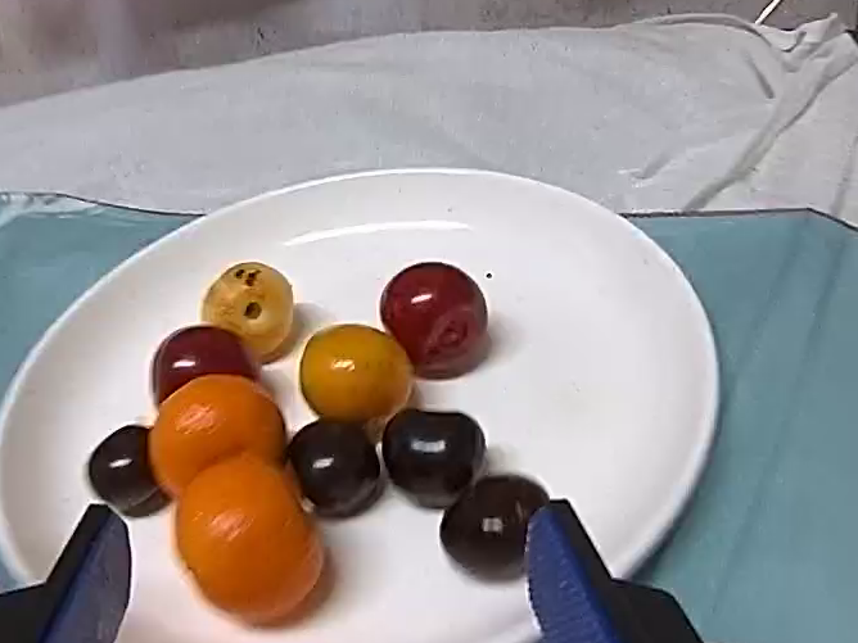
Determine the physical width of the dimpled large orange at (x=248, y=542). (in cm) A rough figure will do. It measures about 4 cm.
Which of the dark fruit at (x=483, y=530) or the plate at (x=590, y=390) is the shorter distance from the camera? The dark fruit sits closer.
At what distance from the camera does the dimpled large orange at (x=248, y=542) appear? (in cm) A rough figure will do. I'd say 20 cm.
